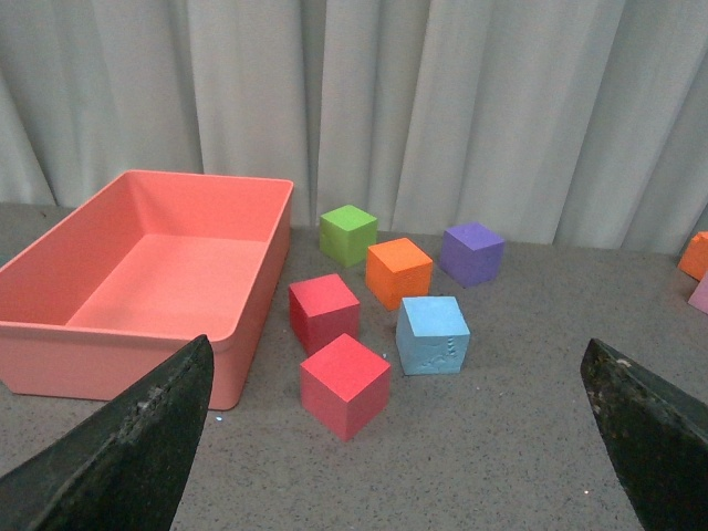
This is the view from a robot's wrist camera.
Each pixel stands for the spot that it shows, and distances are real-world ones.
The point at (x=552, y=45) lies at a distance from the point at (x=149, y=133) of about 57 cm.
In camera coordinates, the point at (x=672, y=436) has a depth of 7 cm.
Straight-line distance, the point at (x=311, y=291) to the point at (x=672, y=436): 41 cm.
